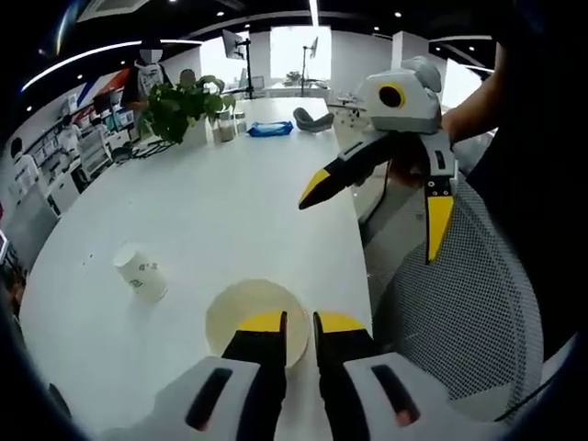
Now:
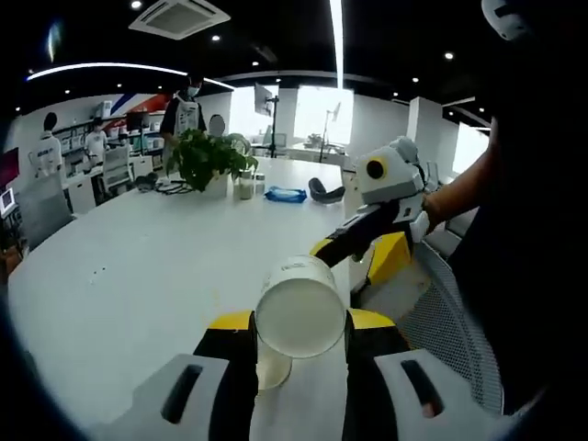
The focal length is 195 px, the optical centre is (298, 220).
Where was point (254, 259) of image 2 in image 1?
[245, 199]
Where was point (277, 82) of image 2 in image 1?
[247, 27]
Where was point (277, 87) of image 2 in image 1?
[246, 33]
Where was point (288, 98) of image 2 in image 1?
[261, 43]
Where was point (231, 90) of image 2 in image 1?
[199, 45]
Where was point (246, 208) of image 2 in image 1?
[230, 149]
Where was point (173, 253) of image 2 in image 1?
[157, 214]
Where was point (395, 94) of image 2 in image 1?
[376, 28]
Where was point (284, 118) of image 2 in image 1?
[259, 62]
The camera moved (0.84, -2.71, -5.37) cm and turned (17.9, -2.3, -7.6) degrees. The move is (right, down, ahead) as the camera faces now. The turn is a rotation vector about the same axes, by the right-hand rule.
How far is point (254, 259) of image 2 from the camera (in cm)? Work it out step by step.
Same point in image 1: (245, 199)
Lens distortion: small
With the camera's turn undone = (245, 199) rotated by (-17.9, 2.3, 7.6) degrees = (252, 254)
Parallax in y = 254 - 259 = -5 px, too small to triangulate
Depth by eye ≈ 45.9 cm
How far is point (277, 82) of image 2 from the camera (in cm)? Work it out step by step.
Same point in image 1: (247, 27)
Lens distortion: too large to triangulate
Depth by eye ≈ 475.6 cm
